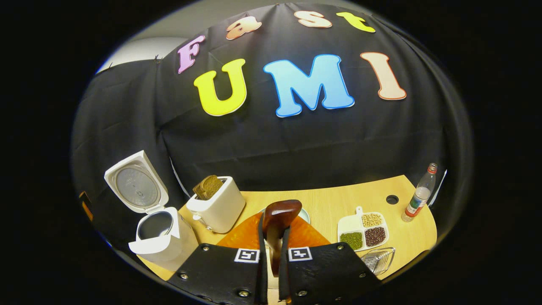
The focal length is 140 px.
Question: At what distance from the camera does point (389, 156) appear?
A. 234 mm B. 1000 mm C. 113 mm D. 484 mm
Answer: D

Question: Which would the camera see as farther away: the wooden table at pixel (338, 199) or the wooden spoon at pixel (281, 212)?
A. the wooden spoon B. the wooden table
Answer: B

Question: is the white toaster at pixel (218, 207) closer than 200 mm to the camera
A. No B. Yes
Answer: A

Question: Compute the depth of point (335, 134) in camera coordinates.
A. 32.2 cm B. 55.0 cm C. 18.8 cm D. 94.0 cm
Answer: B

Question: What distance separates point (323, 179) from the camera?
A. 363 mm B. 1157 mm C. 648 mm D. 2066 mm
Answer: C

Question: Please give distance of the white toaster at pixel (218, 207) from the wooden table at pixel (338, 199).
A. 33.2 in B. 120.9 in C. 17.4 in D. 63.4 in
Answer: C

